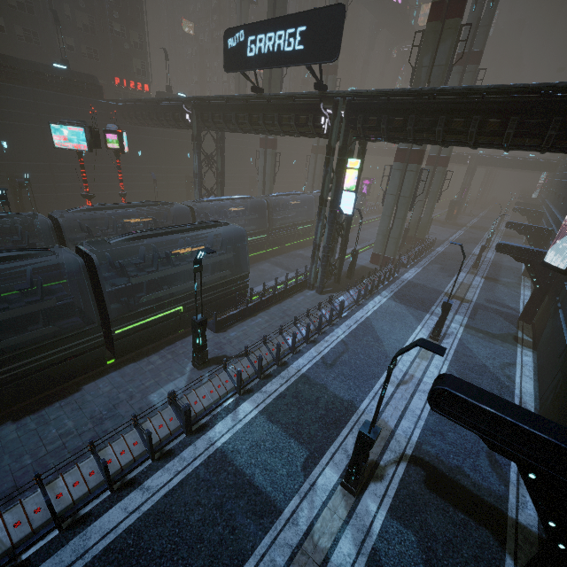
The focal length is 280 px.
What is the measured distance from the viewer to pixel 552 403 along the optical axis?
36.8 feet

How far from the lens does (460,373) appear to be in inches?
552

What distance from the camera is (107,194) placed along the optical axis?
3172cm

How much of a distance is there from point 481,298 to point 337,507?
20.9m

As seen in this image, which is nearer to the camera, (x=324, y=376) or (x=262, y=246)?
(x=324, y=376)

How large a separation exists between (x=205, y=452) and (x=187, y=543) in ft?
7.77

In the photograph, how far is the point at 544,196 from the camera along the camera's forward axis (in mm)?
54375

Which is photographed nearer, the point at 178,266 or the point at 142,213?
the point at 178,266

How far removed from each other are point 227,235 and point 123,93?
37.3 meters

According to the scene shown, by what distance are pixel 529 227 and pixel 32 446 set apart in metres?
37.7

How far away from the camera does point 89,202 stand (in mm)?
20344

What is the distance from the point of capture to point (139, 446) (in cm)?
878

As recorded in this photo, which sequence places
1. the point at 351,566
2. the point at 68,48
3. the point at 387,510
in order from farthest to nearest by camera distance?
the point at 68,48, the point at 387,510, the point at 351,566

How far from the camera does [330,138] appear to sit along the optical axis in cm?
1680

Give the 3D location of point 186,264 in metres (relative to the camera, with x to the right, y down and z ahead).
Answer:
(-5.02, -0.98, 14.66)

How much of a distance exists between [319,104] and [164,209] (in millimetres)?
28110

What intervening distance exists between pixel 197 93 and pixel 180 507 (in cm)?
9047

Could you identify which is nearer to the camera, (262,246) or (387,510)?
(387,510)

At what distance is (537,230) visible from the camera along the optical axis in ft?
87.8

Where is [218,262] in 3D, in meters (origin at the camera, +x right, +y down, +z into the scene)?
(-4.27, -1.37, 18.59)

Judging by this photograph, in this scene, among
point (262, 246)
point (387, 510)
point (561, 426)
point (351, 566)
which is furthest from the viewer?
point (262, 246)

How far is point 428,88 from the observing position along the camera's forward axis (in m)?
12.1

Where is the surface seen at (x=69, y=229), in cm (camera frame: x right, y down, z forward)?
(-2147, -547, 2845)
